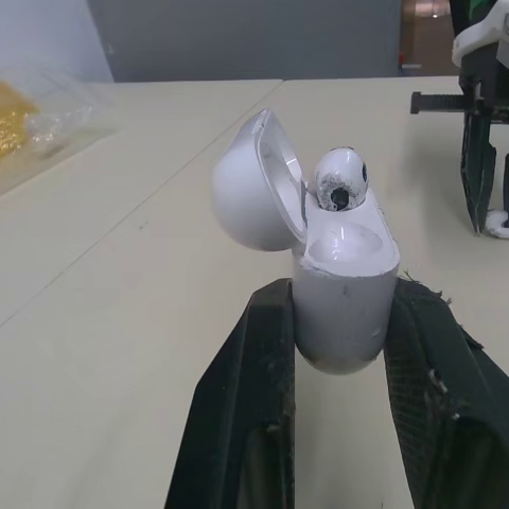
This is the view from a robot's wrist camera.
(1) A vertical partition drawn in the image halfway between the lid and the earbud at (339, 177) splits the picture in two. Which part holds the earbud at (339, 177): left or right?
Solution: right
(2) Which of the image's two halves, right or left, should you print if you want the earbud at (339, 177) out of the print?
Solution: left
